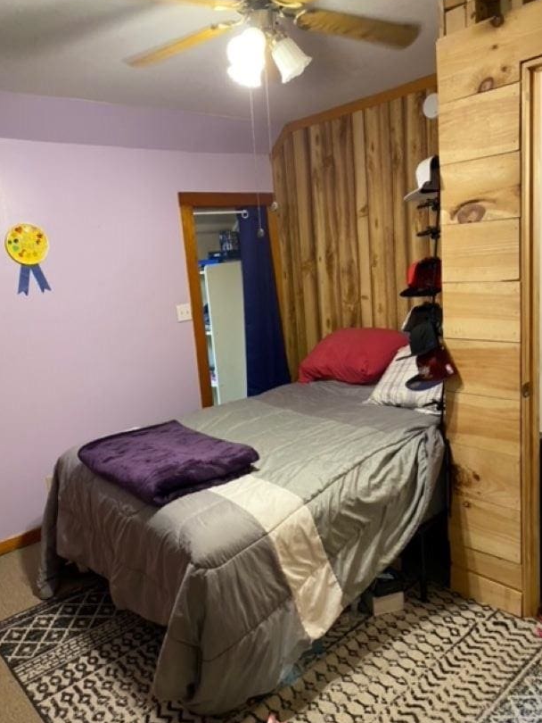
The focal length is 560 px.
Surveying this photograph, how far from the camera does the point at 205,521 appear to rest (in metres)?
1.79

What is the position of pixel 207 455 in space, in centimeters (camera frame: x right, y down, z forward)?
(-25, 36, 215)

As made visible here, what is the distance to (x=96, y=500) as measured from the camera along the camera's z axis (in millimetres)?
2214

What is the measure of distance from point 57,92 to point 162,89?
517mm

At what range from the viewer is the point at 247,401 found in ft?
10.2

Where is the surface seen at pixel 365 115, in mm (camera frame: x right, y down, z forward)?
(585, -1512, 3468)

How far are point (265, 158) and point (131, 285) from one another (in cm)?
146

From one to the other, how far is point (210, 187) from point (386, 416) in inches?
82.6

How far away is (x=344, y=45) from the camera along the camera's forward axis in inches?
100.0

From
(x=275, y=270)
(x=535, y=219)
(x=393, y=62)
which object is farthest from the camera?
(x=275, y=270)

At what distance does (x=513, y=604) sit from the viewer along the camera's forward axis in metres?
2.17

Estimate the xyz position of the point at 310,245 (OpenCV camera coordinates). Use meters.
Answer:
(0.28, -0.83, 3.99)

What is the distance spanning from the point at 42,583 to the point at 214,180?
267cm

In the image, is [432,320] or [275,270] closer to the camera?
[432,320]

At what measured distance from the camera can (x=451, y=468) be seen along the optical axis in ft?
7.51

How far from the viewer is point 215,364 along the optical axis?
4667 millimetres

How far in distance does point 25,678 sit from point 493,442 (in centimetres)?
196

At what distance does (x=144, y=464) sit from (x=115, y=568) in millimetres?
403

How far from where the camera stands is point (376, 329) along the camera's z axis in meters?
3.49

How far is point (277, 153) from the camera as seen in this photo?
4073 mm

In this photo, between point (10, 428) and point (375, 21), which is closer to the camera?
point (375, 21)

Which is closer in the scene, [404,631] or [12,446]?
[404,631]

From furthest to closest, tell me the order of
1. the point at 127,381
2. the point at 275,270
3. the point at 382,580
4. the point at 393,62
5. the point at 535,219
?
the point at 275,270 → the point at 127,381 → the point at 393,62 → the point at 382,580 → the point at 535,219
